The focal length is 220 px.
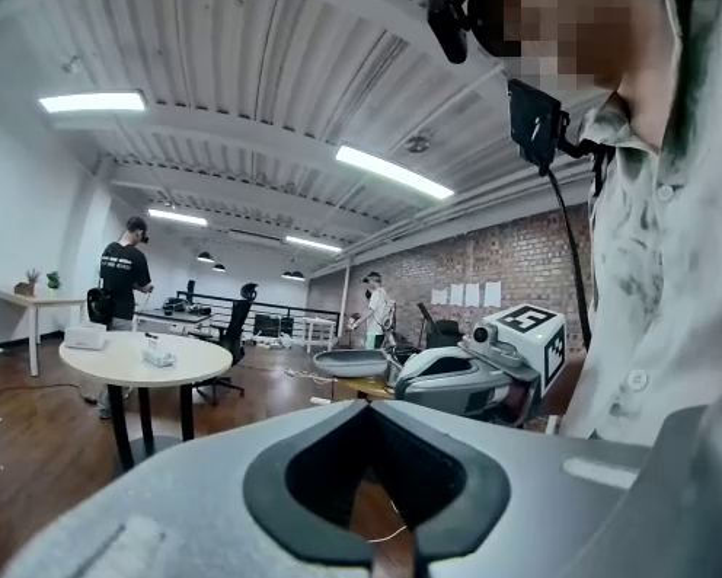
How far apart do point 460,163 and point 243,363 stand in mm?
4391

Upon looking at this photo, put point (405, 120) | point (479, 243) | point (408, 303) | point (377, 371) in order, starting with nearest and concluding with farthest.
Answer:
point (377, 371)
point (405, 120)
point (479, 243)
point (408, 303)

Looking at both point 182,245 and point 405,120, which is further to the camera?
point 182,245

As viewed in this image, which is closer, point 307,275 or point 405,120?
point 405,120

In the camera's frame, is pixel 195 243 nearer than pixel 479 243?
No

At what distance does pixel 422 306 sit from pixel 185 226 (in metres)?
6.113

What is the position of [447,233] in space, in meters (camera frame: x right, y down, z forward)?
(1.328, -0.858, 3.204)

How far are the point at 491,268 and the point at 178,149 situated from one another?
4.551 metres

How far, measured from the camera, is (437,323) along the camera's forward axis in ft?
8.471

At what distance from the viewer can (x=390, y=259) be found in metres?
4.618

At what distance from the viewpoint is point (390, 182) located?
2.671 meters

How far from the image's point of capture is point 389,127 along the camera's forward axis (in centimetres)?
196.0

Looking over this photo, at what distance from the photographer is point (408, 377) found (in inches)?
7.33

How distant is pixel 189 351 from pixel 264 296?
4708 mm

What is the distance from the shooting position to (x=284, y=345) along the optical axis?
16.839ft

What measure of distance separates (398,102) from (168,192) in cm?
387.1

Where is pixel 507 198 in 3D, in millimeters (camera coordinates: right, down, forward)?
(1646, -1031, 2120)

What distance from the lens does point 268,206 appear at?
11.507ft

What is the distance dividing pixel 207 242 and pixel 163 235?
4.083 feet

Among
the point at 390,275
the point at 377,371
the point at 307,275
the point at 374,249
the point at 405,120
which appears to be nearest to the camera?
the point at 377,371

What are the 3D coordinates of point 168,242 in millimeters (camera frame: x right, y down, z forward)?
(-5050, -1253, 4636)

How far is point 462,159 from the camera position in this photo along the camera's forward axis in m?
2.208

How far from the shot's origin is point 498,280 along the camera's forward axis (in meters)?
2.348
